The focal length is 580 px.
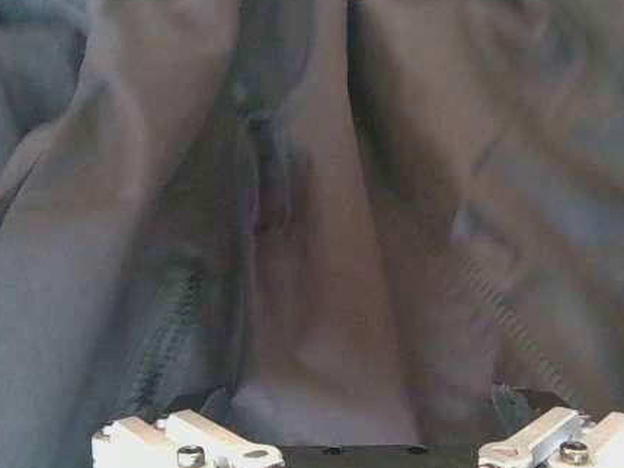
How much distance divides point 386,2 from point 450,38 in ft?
0.15

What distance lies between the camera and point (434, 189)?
0.26 metres

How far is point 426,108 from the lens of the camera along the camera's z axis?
271 mm

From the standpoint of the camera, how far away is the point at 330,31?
296 mm

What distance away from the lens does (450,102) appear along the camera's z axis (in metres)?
0.27

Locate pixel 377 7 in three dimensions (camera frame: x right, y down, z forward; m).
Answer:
(0.035, -0.120, 0.310)

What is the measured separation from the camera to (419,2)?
0.31 metres

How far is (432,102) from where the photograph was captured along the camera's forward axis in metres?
0.27

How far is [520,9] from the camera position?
310 mm

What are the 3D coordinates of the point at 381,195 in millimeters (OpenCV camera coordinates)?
(34, -18, 278)

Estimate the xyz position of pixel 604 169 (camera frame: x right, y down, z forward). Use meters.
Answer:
(0.134, -0.030, 0.259)

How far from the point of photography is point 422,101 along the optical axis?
10.77 inches

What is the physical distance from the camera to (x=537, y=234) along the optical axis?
244mm
